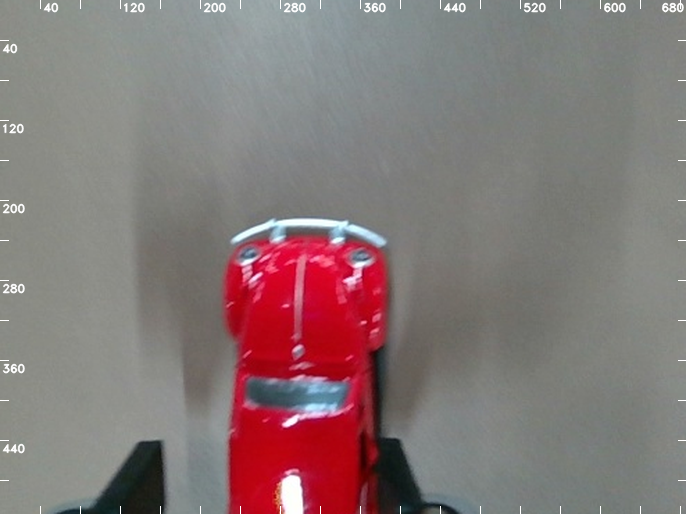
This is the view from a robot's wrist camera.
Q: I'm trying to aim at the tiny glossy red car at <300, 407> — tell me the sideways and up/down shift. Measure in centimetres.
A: Right 1.0 cm, up 3.0 cm.
